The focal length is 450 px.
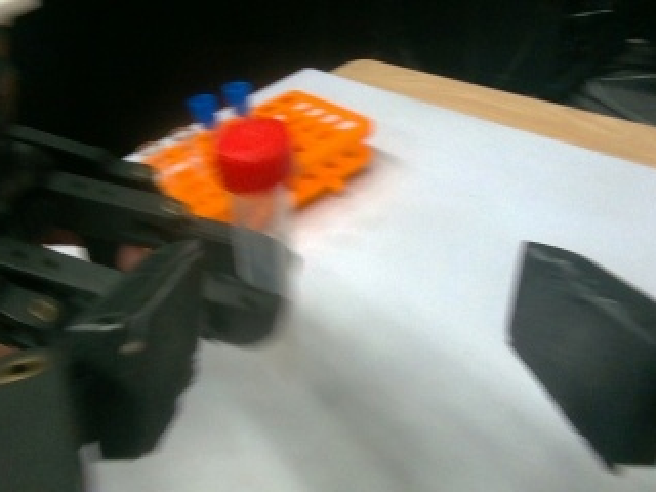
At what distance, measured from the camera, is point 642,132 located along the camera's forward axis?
422 mm

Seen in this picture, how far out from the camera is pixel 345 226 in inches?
14.07

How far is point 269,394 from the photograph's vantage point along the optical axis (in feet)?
0.846

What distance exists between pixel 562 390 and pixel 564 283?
0.020m

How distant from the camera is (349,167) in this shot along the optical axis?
389mm

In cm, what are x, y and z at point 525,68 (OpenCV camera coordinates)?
(64.1, -57.7, 146.3)

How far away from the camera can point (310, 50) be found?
1380mm

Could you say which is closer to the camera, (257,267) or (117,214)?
(257,267)

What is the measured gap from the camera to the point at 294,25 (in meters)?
1.283

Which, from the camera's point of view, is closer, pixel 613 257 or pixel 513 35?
pixel 613 257

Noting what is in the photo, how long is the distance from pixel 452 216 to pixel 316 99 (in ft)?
0.586

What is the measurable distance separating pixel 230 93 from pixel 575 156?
0.285 meters

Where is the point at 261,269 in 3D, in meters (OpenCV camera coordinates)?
(-0.020, 0.007, 0.136)

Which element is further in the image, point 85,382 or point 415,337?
point 415,337

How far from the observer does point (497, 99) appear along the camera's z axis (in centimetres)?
50.9

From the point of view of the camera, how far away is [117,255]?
0.172 meters

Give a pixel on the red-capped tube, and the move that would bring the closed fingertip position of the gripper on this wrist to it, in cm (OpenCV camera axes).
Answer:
(255, 171), offset (-2.2, -2.4, -1.0)

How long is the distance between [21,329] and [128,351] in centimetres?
7.6
